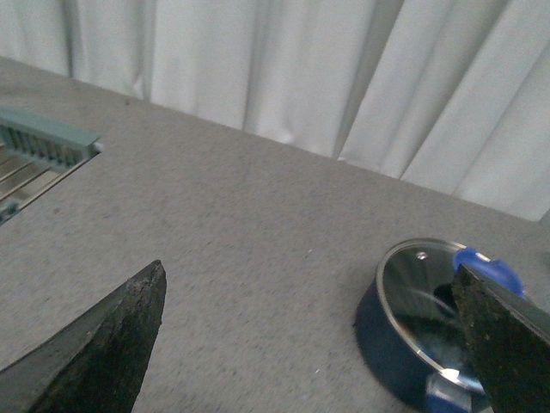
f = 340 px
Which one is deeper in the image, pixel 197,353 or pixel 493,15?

Pixel 493,15.

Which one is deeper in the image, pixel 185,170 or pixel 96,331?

Pixel 185,170.

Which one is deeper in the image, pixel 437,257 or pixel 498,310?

Pixel 437,257.

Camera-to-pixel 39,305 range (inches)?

13.6 in.

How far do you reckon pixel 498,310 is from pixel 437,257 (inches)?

12.8 in.

